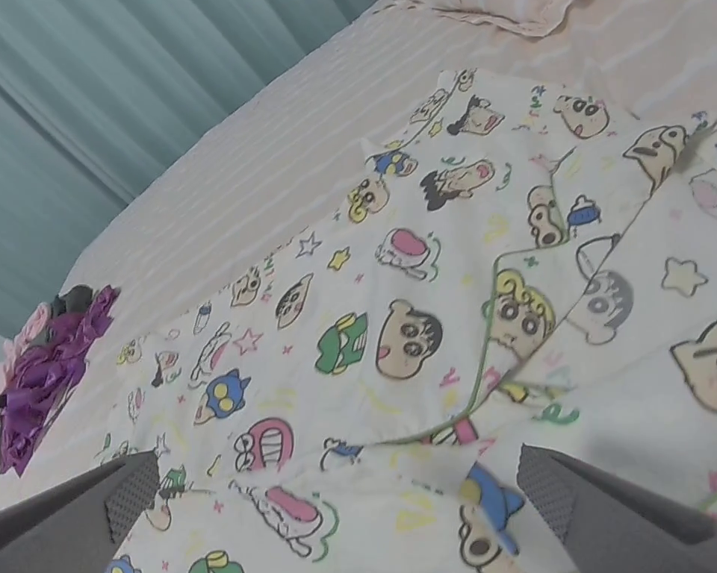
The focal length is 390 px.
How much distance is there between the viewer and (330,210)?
0.386m

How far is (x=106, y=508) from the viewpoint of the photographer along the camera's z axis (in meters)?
0.065

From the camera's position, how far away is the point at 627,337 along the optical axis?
163 mm

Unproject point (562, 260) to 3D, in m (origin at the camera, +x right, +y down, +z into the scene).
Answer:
(0.113, -0.014, 0.201)

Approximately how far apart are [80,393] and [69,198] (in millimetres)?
1473

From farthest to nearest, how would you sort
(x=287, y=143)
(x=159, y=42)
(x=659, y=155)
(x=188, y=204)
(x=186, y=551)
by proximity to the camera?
(x=159, y=42) > (x=188, y=204) > (x=287, y=143) > (x=186, y=551) > (x=659, y=155)

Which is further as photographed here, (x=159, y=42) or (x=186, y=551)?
(x=159, y=42)

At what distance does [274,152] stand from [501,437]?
587 millimetres

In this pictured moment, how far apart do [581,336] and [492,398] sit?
0.054 meters

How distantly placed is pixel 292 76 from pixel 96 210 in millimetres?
1220

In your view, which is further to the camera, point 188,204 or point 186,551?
point 188,204

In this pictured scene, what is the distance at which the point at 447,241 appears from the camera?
10.38 inches

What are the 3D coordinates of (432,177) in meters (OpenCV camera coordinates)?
(0.064, -0.092, 0.318)

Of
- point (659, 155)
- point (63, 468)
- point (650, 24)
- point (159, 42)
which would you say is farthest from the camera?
point (159, 42)

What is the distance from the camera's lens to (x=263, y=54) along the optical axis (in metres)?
1.315

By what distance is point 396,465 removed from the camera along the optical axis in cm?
15.7

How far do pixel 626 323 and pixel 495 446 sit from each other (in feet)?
0.298

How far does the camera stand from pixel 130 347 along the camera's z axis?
1.553 feet

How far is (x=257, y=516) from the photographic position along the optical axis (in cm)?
19.9

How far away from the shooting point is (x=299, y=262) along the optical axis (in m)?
0.363

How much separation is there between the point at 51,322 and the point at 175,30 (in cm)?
117.3

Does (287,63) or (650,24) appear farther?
(287,63)

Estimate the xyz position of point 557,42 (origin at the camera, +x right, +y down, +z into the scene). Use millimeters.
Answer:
(216, -254, 340)
